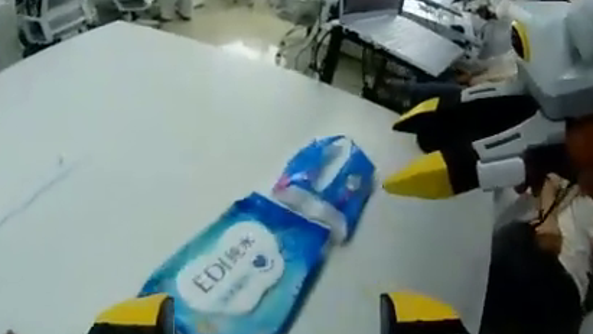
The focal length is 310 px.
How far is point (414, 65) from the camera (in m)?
0.549
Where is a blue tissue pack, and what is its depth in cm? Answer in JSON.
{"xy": [240, 281], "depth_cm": 25.5}
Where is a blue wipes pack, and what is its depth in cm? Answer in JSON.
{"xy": [326, 182], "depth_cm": 33.6}
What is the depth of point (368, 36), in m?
0.593
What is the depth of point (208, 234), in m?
0.288
